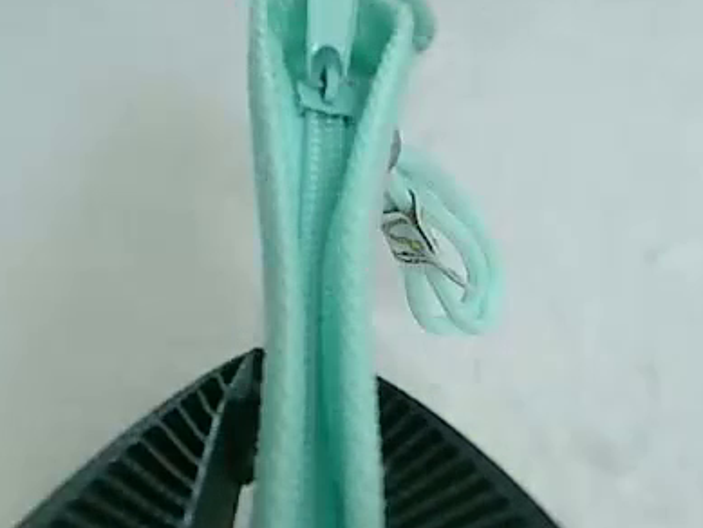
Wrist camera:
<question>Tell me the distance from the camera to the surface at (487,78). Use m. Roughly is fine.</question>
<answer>0.30</answer>
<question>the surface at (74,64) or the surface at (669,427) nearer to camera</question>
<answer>surface at (669,427)</answer>
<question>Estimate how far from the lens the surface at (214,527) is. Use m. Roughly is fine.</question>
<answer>0.11</answer>
